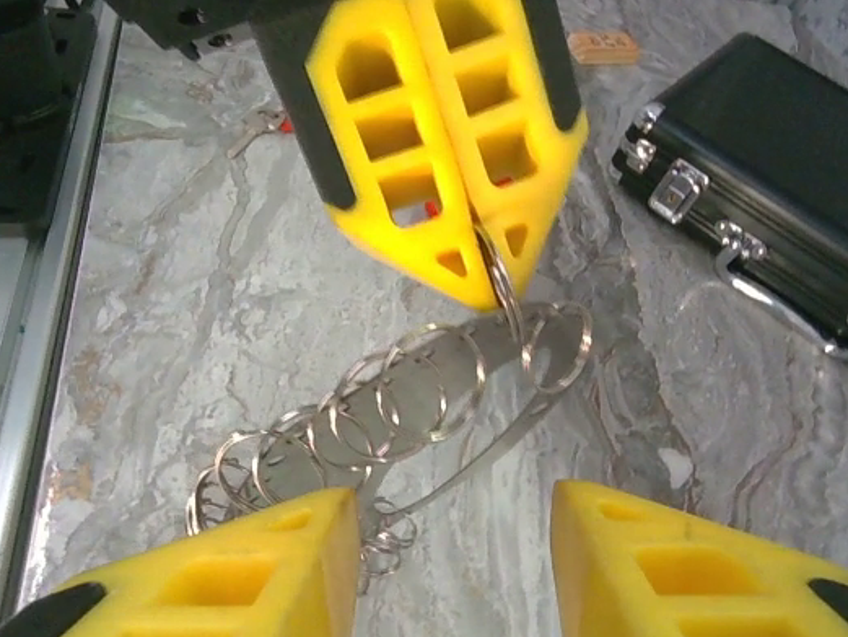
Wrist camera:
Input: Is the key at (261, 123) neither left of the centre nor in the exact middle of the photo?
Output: No
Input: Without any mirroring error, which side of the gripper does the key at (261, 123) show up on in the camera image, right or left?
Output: Left
